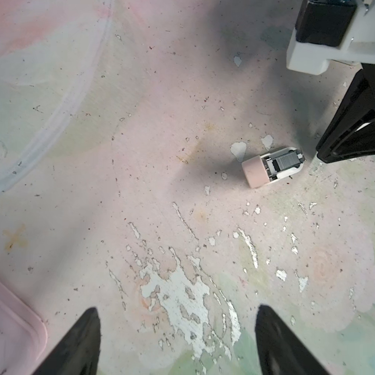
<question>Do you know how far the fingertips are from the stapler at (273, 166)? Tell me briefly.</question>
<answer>Around 189 mm, I'd say.</answer>
